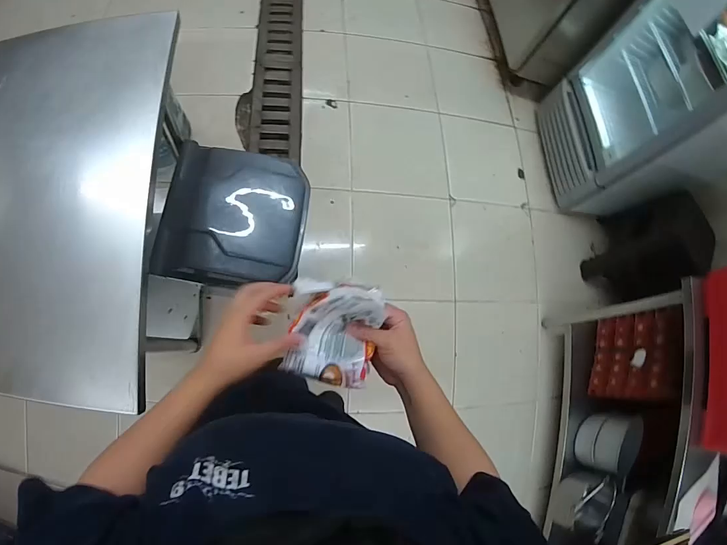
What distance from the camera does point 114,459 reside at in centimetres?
32.5

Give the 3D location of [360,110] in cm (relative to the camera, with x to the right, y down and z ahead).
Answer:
(0.6, -63.0, 151.4)

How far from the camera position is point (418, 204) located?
5.037 ft

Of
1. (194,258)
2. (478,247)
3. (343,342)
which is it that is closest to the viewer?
(343,342)

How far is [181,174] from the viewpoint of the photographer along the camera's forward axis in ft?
2.826

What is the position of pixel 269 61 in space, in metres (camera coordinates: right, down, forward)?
(-0.349, -0.867, 1.478)

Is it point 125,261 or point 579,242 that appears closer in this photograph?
point 125,261

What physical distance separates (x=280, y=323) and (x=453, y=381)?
3.508 ft

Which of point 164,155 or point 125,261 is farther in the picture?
point 164,155

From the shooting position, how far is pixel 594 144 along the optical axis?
1384 millimetres

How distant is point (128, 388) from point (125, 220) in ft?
0.772

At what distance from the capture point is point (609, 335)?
1.283m

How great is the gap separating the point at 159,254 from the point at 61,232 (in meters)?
0.351

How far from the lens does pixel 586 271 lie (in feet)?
4.995

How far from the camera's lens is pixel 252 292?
0.438 m

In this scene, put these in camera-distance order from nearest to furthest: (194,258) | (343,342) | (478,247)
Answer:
1. (343,342)
2. (194,258)
3. (478,247)

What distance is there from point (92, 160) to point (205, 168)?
36.8 centimetres

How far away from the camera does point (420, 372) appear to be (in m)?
0.481

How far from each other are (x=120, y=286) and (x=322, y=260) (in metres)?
0.947

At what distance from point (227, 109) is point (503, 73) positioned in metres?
1.295

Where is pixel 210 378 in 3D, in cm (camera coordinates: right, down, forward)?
(-15.8, 11.4, 39.8)

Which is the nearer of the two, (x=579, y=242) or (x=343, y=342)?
(x=343, y=342)

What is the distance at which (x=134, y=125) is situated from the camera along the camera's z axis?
517 millimetres
